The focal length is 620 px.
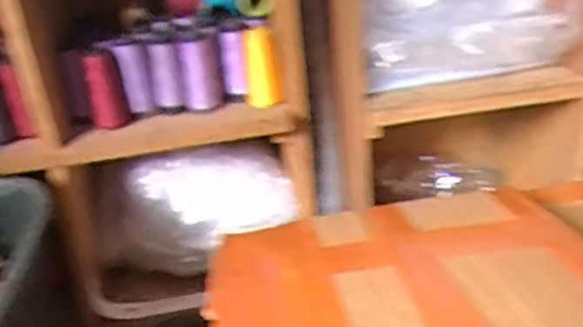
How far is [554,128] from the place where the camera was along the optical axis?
3.096 feet

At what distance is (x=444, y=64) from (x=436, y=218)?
0.26 metres

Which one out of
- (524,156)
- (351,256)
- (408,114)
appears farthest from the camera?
(524,156)

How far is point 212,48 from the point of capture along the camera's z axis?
2.803 ft

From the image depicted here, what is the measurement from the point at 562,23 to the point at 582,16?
7.7 centimetres

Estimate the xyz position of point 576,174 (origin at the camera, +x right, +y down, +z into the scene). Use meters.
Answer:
(0.430, 0.016, 0.931)

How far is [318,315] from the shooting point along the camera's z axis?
0.55 meters

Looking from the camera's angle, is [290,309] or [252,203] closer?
[290,309]

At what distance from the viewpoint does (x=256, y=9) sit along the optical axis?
0.89 meters

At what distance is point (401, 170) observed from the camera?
3.696 feet

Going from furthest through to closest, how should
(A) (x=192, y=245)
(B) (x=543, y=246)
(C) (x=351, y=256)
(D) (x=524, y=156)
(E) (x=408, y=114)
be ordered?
(D) (x=524, y=156)
(A) (x=192, y=245)
(E) (x=408, y=114)
(C) (x=351, y=256)
(B) (x=543, y=246)

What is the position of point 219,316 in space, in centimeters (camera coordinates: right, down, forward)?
(-6.7, 14.2, 57.1)

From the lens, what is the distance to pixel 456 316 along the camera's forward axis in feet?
1.64

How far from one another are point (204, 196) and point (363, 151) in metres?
0.25

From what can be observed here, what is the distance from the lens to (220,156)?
92.5 centimetres

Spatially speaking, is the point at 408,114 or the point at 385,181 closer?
the point at 408,114

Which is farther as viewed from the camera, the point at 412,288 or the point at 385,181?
the point at 385,181

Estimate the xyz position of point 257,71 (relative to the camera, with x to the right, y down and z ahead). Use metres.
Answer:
(-0.048, -0.131, 0.880)

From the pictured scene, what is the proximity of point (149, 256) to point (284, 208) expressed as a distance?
0.25 meters

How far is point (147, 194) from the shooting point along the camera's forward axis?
2.966 ft

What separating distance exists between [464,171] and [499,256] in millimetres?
576

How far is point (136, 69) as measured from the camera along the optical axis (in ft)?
2.80

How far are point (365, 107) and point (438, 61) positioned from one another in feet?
0.39
